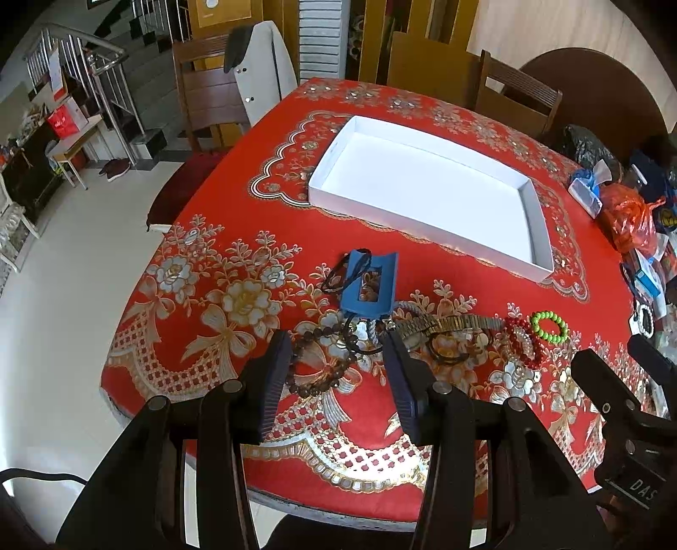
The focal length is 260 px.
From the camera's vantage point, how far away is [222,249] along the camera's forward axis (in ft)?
0.928

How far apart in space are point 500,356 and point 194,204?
0.429 m

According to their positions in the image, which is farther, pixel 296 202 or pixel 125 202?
pixel 125 202

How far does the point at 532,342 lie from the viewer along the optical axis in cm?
24.0

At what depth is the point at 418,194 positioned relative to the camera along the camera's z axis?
0.338 metres

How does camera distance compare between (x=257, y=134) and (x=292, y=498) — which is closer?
(x=292, y=498)

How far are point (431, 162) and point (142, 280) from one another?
45.6 centimetres

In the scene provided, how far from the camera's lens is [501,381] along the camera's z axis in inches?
8.72

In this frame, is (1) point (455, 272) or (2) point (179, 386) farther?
(1) point (455, 272)

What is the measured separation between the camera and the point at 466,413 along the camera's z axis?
2.49 inches

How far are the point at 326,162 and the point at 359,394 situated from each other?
0.285 m

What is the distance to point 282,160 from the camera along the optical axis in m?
0.364

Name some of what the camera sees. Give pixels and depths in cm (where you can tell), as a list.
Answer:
- gold watch band [448, 325]
- blue card [370, 290]: 26.5 cm
- red bead bracelet [522, 343]
- brown bead bracelet [315, 372]
- green bead bracelet [549, 327]
- empty white tray [326, 190]

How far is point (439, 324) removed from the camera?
247mm

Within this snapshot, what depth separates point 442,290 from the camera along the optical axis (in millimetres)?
270

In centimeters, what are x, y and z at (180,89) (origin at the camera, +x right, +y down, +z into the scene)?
(-60.3, -72.6, 68.1)

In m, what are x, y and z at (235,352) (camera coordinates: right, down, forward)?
(-0.096, 0.072, 0.229)

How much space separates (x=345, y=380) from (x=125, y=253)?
156.8 cm
